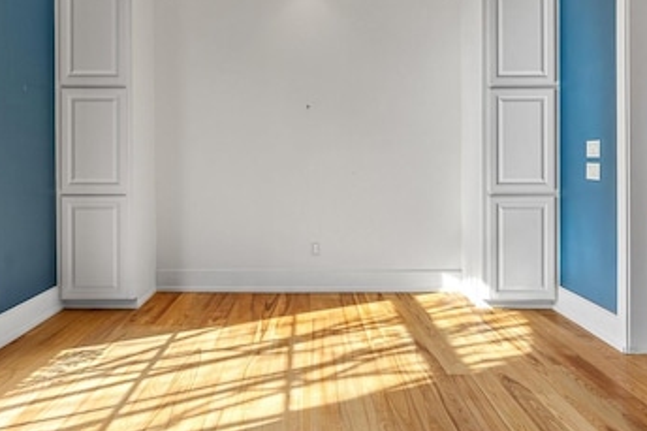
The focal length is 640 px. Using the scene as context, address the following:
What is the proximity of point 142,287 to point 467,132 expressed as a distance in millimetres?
2848

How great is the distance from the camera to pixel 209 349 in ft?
12.7

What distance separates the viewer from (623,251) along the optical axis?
3748mm

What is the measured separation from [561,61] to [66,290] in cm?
394

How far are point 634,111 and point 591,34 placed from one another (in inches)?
29.0

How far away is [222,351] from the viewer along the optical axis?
3.83 m

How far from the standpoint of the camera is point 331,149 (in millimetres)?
5494

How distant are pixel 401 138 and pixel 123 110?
2303 mm

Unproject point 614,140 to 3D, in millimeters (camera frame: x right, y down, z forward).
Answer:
(1720, -453, 3840)

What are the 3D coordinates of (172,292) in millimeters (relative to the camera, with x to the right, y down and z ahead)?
(-1272, 634, 5453)

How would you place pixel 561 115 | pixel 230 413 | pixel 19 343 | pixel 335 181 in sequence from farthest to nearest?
pixel 335 181
pixel 561 115
pixel 19 343
pixel 230 413

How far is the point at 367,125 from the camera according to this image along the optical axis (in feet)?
18.0

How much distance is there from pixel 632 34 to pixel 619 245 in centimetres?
120

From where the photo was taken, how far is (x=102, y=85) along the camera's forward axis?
4.56 metres

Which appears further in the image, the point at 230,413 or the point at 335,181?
the point at 335,181

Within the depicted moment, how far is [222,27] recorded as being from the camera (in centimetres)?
534

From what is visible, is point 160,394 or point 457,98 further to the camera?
point 457,98

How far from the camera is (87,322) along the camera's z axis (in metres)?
4.42

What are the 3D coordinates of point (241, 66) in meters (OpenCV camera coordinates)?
(-0.70, -1.27, 5.38)

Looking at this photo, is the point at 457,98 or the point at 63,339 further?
the point at 457,98

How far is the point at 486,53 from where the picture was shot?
466 cm

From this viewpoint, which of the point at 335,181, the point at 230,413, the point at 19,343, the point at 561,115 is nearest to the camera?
the point at 230,413

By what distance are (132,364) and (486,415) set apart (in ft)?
6.13
